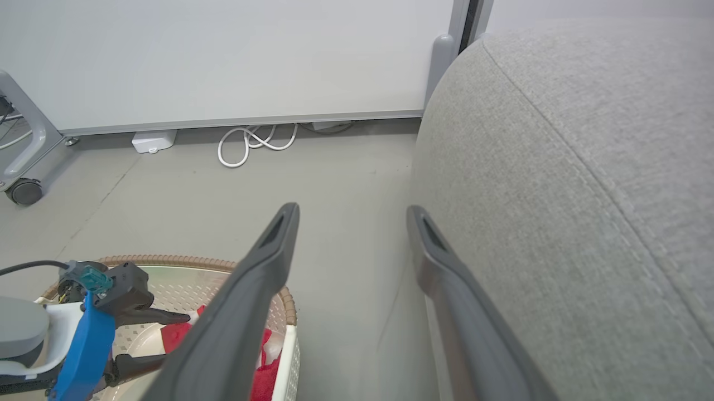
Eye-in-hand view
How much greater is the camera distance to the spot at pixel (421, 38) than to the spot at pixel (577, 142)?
By about 39.4 centimetres.

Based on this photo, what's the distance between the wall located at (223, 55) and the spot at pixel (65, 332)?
I get 52.7 centimetres.

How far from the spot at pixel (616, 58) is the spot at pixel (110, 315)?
It comes to 40.7 centimetres.

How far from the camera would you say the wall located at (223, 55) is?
The wall located at (223, 55) sits about 54.3 centimetres away.

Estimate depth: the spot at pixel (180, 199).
58.7 centimetres, roughly.

